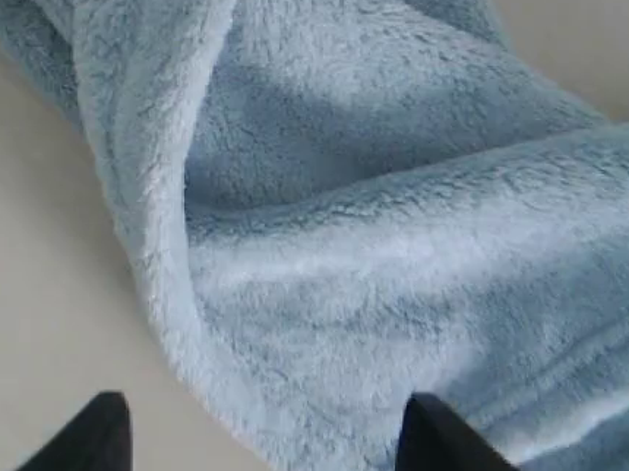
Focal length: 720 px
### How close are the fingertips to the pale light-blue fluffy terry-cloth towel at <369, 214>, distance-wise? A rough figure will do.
Approximately 0.10 m.

